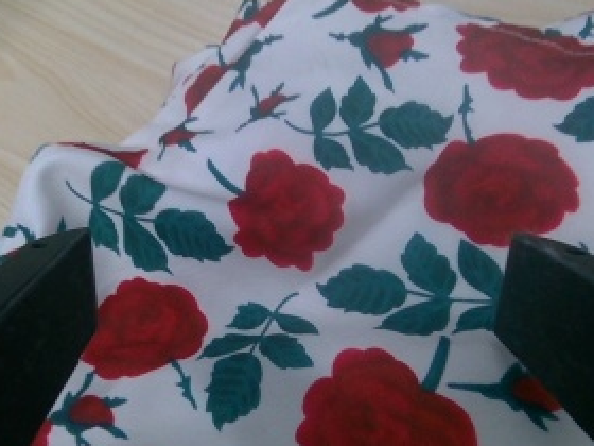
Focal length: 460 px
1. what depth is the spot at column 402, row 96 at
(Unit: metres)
about 0.144 m
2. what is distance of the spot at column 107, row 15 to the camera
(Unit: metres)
about 0.207 m
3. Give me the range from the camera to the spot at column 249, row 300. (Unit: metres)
about 0.132 m
